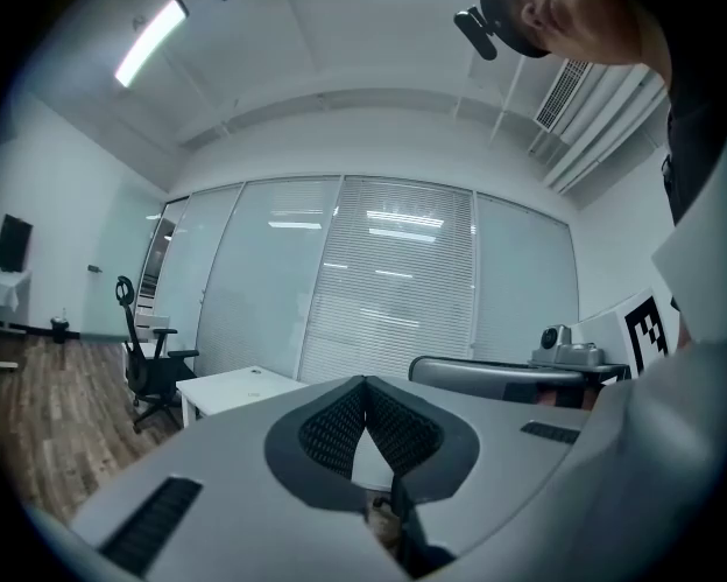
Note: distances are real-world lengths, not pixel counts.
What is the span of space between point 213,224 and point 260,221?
65.4cm

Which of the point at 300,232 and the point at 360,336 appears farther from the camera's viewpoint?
the point at 300,232

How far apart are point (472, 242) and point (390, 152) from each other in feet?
3.49

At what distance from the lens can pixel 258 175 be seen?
1444mm

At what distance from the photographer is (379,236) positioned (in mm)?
1210

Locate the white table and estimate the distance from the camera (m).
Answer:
(239, 388), 0.734 m

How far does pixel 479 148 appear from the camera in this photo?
1.27 m

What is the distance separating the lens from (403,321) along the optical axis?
108.3 centimetres

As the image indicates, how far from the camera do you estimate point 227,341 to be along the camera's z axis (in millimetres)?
1178

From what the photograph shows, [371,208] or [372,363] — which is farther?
[371,208]

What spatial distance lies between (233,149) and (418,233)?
2620mm

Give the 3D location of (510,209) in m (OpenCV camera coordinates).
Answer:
(1.230, -0.680, 1.141)

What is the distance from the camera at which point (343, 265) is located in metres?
1.20

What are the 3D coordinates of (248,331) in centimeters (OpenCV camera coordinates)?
(-86.9, 31.0, 117.4)

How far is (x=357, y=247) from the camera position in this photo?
121.0 centimetres

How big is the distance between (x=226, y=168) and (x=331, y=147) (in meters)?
1.37

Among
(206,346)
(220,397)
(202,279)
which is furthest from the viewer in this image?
(202,279)

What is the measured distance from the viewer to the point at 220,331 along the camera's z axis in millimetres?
1199
